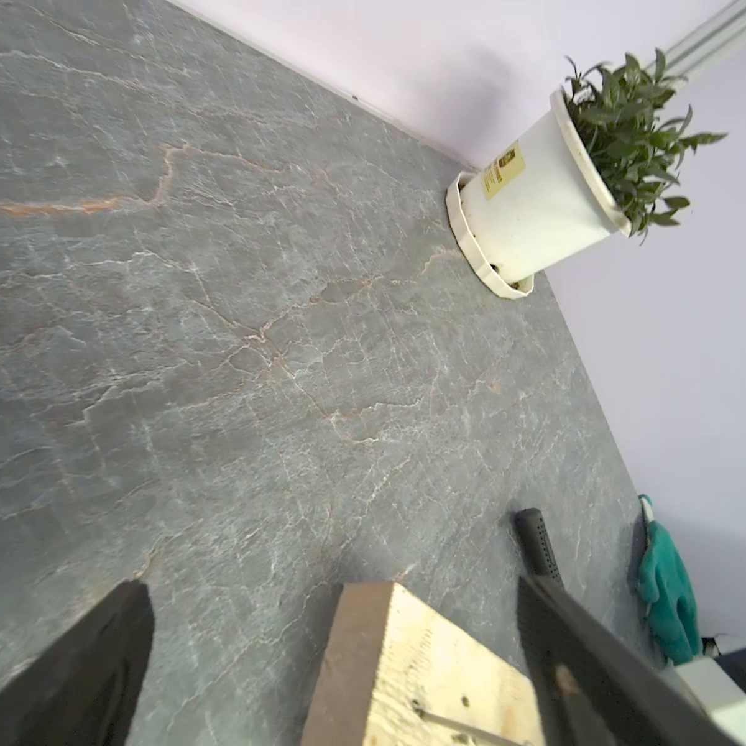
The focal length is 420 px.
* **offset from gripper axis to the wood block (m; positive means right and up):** (+0.03, -0.11)
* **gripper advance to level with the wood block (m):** 0.05
